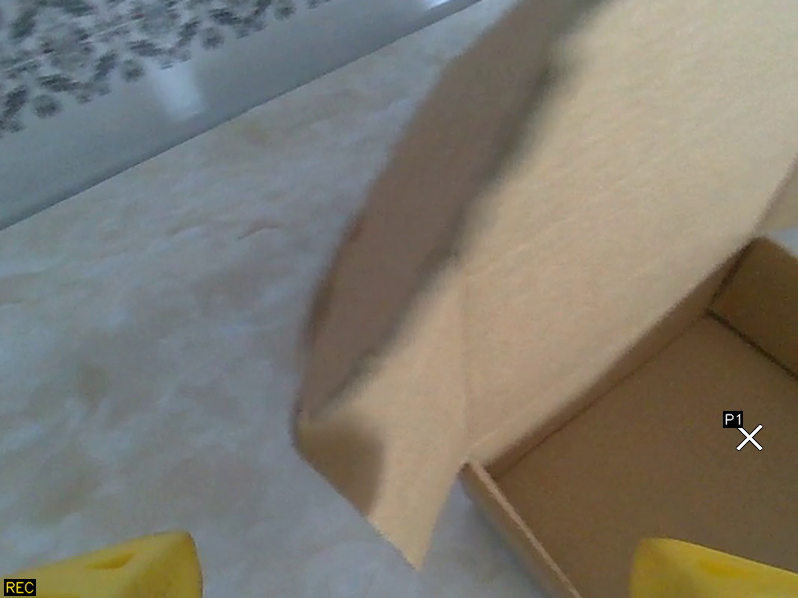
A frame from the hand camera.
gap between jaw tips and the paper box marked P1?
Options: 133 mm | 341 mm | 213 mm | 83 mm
213 mm
